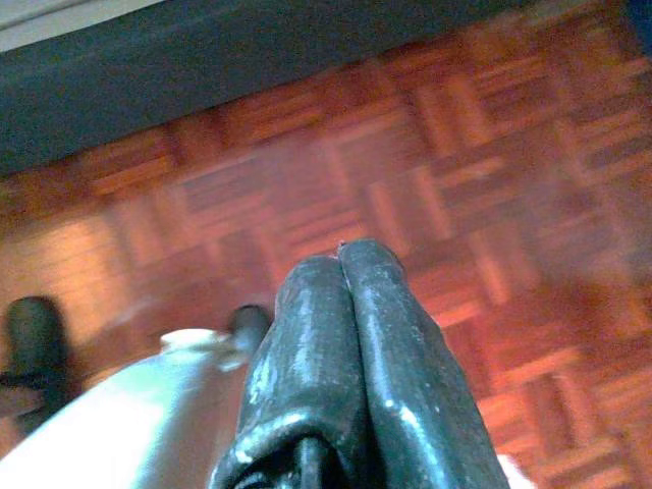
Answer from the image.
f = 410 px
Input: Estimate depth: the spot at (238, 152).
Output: 664 millimeters
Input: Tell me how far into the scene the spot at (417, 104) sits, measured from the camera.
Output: 680 millimeters
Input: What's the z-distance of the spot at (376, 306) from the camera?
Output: 66 millimeters
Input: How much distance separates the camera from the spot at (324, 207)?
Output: 665 millimeters
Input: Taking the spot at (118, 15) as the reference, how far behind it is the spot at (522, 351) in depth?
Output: 231 millimeters
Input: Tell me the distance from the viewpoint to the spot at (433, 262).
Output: 665 millimeters
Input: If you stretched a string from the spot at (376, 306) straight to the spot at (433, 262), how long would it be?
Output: 623 millimeters
